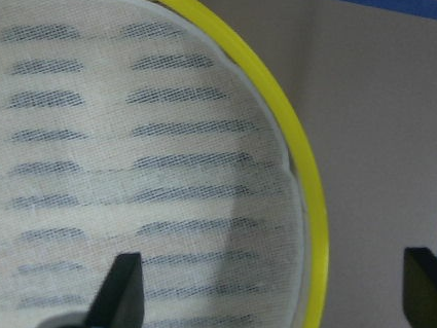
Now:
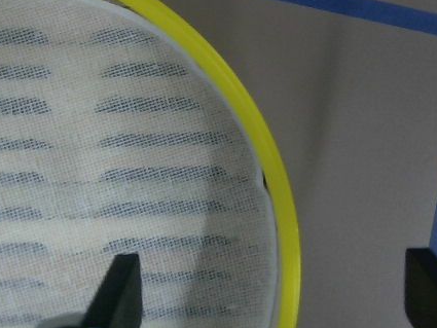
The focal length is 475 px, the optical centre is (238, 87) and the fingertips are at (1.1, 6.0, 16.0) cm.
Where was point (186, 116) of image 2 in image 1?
[213, 105]
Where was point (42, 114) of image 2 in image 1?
[76, 106]
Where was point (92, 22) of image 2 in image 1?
[121, 16]
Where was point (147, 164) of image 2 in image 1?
[177, 151]
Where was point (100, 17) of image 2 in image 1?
[129, 12]
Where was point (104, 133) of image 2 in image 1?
[136, 122]
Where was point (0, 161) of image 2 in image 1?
[37, 152]
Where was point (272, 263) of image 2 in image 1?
[299, 243]
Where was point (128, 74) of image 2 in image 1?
[157, 66]
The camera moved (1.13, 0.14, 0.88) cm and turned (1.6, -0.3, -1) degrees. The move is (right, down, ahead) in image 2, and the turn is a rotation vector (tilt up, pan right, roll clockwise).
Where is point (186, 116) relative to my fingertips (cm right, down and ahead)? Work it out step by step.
Match in image 1: (213, 105)
Lens distortion: small
Without the rotation = (213, 105) rotated by (-1.6, 0.3, 1) degrees = (215, 118)
Shift in x = 215 − 186 = 29 px
Pixels from centre = 215 − 238 = -23 px
Depth = (focal length × move right − pixels from centre × move ahead) ÷ shift = (475 × 1.13 − (-23) × 0.88) ÷ 29 = (536.75 − (-20.24)) ÷ 29 = 556.99 ÷ 29 = 19.2 cm
Right of the camera = (x − centre x) × depth ÷ focal length = (186 − 238) × 19.2 ÷ 475 = -2.1 cm
Down from the camera = (y − centre y) × depth ÷ focal length = (116 − 87) × 19.2 ÷ 475 = 1.2 cm
From the fingertips = (right, down, depth) − fingertips = (-2.1, 1.2, 19.2) − (1.1, 6.0, 16.0) = (-3.2, -4.8, 3.2) cm
Between the fingers? no
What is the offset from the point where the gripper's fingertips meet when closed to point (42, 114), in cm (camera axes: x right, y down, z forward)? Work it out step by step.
Match in image 1: (76, 106)
Lens distortion: small
Without the rotation = (76, 106) rotated by (-1.6, 0.3, 1) degrees = (78, 116)
Shift in x = 78 − 42 = 36 px
Pixels from centre = 78 − 238 = -160 px
Depth = (focal length × move right − pixels from centre × move ahead) ÷ shift = (475 × 1.13 − (-160) × 0.88) ÷ 36 = (536.75 − (-140.8)) ÷ 36 = 677.55 ÷ 36 = 18.8 cm
Right of the camera = (x − centre x) × depth ÷ focal length = (42 − 238) × 18.8 ÷ 475 = -7.8 cm
Down from the camera = (y − centre y) × depth ÷ focal length = (114 − 87) × 18.8 ÷ 475 = 1.1 cm
From the fingertips = (right, down, depth) − fingertips = (-7.8, 1.1, 18.8) − (1.1, 6.0, 16.0) = (-8.9, -4.9, 2.8) cm
Between the fingers? no
